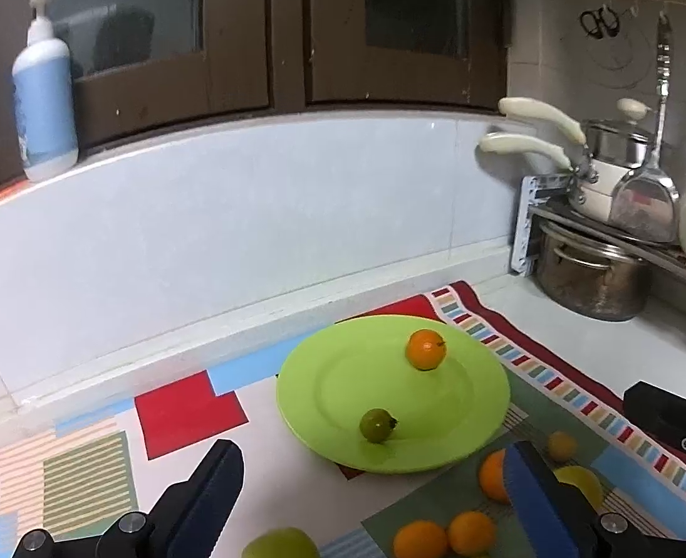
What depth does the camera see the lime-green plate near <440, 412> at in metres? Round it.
Roughly 0.33 metres

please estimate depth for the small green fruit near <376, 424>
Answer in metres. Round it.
Roughly 0.29 metres

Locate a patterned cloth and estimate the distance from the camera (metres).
<202, 412>, 0.34 metres

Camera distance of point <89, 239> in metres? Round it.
Roughly 0.30 metres

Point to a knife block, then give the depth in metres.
Not in the image

